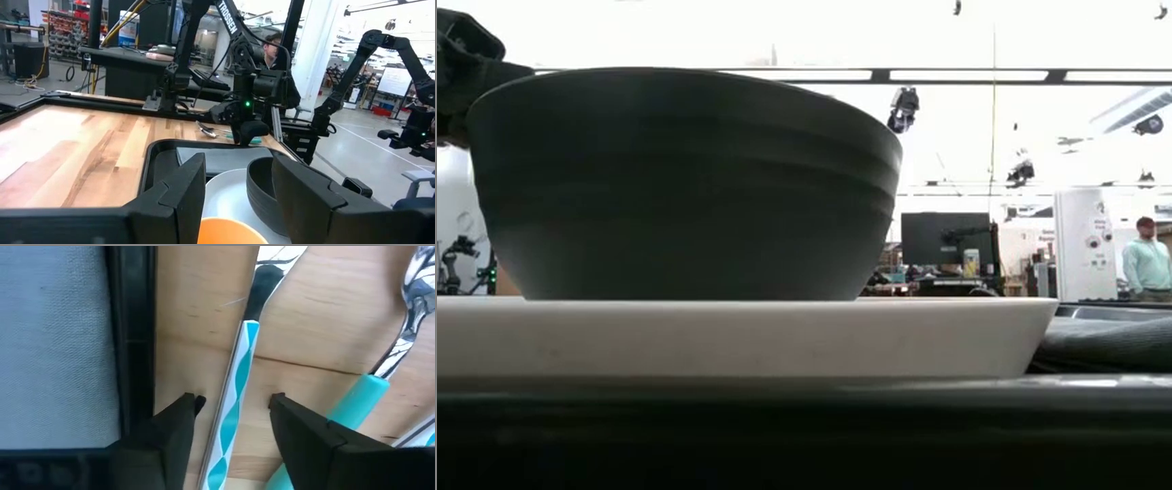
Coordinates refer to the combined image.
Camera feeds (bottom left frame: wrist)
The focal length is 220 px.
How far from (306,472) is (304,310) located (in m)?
0.059

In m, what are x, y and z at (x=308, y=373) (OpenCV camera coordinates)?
(0.043, 0.003, 0.101)

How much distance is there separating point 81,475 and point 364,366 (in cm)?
11.1

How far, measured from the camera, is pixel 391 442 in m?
0.123

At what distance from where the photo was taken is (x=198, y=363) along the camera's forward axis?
0.324 ft

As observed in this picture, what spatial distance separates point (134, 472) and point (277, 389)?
0.077 m

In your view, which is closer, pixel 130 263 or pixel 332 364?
pixel 130 263

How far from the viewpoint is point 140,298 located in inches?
2.62

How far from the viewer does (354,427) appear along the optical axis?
3.97 inches

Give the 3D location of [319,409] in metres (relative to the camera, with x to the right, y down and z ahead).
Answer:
(0.052, 0.021, 0.112)

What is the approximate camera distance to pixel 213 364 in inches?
3.89

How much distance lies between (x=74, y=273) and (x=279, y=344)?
0.078m

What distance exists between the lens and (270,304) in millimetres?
86

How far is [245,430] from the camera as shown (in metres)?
0.119

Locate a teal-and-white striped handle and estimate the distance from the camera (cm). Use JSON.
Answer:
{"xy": [239, 374], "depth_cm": 9.6}

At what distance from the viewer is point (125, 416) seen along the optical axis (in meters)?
0.092

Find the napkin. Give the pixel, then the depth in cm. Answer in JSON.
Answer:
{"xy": [54, 340], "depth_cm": 8.0}

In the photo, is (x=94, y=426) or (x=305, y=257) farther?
(x=94, y=426)

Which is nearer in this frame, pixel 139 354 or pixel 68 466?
pixel 68 466
